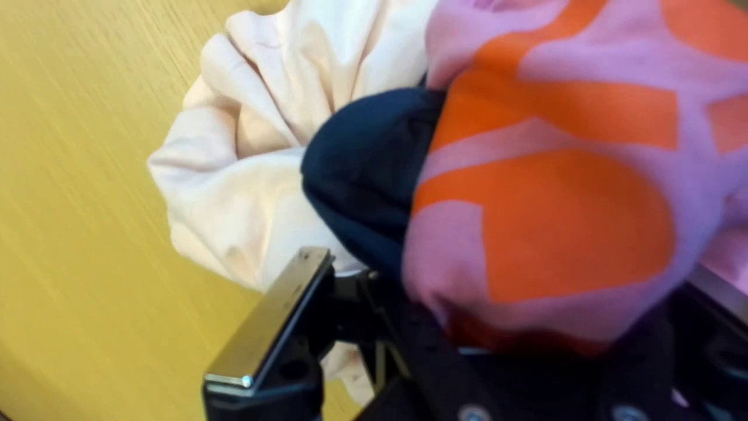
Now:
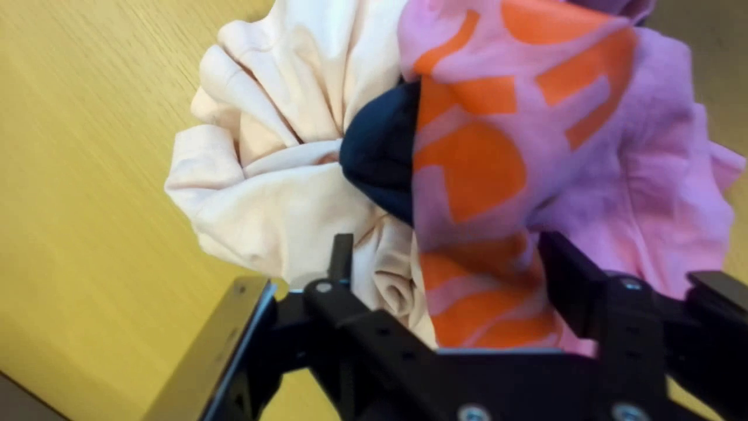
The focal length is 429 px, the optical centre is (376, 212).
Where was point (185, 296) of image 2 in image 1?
[145, 296]
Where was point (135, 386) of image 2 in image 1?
[78, 384]
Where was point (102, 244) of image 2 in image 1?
[58, 229]
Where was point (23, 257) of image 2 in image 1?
out of view
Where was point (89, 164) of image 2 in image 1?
[53, 141]
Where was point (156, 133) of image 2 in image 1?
[134, 118]
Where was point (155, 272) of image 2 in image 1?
[114, 267]
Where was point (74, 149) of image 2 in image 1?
[38, 123]
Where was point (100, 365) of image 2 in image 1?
[41, 358]
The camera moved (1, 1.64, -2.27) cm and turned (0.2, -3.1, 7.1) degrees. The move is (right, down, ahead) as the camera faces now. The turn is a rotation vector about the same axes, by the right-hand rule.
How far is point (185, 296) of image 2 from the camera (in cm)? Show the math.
Match in image 1: (145, 296)
Lens distortion: small
With the camera's turn undone = (145, 296) rotated by (-0.2, 3.1, -7.1) degrees = (186, 321)
Shift in y = 321 - 296 = 25 px
Pixels from centre = 321 - 212 = 109 px
Depth = (focal length * move down - pixels from centre * move ahead) / shift = (429 * 1.64 - 109 * (-2.27)) / 25 = (703.56 - (-247.43)) / 25 = 950.99 / 25 = 38.0 cm
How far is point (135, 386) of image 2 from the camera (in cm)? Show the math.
Match in image 1: (78, 384)
Lens distortion: small
With the camera's turn undone = (78, 384) rotated by (-0.2, 3.1, -7.1) degrees = (133, 413)
Shift in y = 413 - 386 = 27 px
Pixels from centre = 413 - 212 = 201 px
Depth = (focal length * move down - pixels from centre * move ahead) / shift = (429 * 1.64 - 201 * (-2.27)) / 27 = (703.56 - (-456.27)) / 27 = 1159.83 / 27 = 43.0 cm
